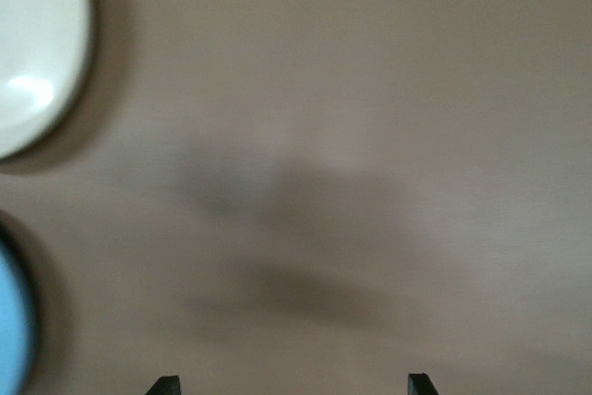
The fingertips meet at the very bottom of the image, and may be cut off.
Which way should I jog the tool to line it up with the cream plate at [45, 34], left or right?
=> Left.
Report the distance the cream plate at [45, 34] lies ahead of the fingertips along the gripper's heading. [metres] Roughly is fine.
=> 0.13 metres.
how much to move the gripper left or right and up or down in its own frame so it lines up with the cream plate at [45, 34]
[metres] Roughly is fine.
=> Left by 0.18 metres / up by 0.19 metres.
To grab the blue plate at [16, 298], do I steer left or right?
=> Left.
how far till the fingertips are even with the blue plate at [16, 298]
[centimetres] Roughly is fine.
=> 13 centimetres.
